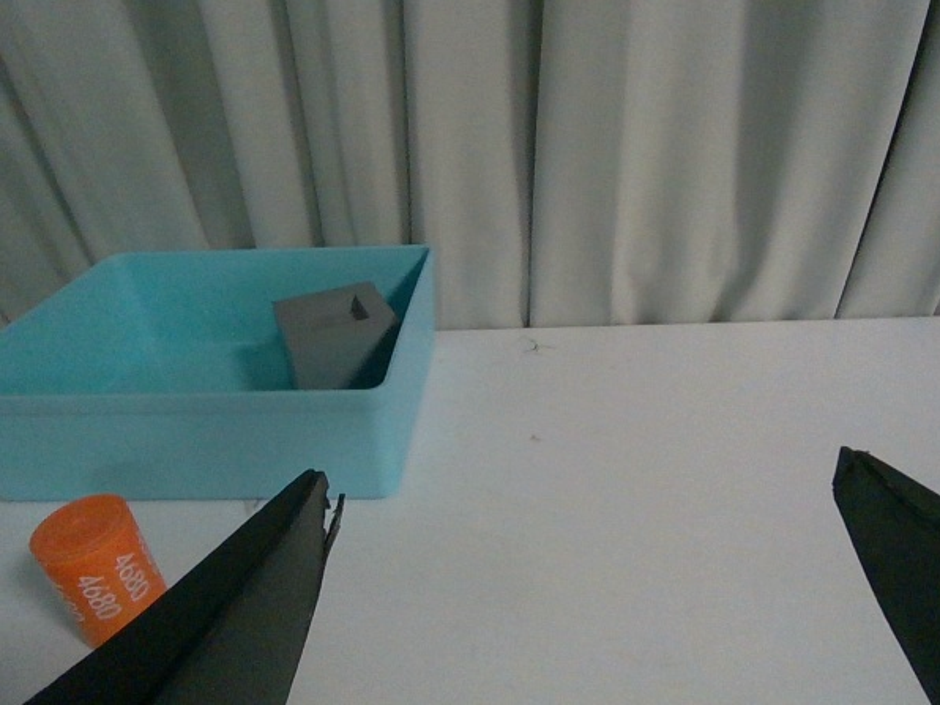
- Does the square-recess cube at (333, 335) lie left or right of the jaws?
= left
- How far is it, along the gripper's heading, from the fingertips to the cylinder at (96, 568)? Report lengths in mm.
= 143
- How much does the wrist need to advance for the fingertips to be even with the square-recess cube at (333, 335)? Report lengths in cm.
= 34.7
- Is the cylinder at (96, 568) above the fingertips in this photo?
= no
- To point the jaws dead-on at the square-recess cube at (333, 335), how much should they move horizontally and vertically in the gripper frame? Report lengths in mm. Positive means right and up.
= -143, -176
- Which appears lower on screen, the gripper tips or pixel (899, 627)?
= pixel (899, 627)
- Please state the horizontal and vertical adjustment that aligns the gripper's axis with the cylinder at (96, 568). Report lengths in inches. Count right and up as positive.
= -8.7, -7.8
